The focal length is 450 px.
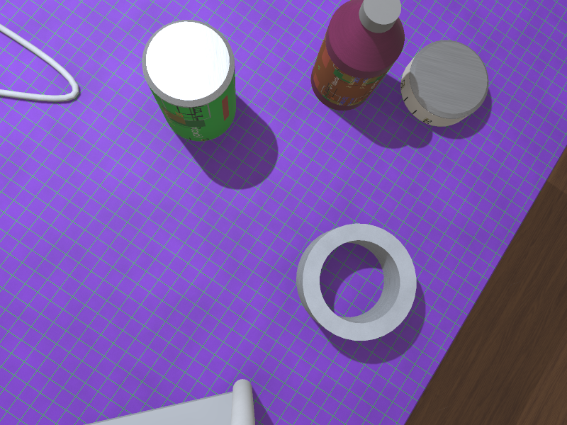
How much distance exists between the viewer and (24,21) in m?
0.46

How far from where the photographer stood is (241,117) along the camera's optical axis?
18.59 inches

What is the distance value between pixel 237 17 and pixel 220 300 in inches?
11.83

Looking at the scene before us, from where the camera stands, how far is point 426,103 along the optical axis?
1.498ft

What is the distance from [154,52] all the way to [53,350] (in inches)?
11.53

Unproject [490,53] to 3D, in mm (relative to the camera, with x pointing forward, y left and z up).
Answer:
(508, -234, 179)

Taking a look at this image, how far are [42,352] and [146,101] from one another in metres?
0.27

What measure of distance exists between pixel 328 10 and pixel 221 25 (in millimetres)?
119

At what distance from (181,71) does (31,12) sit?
0.746ft

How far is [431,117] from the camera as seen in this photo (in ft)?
1.53

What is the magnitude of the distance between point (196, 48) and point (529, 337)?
1163mm

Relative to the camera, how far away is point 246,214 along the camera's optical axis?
1.513ft

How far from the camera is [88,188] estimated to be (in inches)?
17.69

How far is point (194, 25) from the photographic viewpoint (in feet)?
1.20

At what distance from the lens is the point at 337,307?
45.9 cm

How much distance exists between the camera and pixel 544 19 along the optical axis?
0.52m

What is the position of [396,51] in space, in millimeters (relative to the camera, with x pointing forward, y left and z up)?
(384, -96, 138)

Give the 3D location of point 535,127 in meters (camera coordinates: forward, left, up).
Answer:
(0.502, -0.281, 0.095)

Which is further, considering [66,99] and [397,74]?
[397,74]
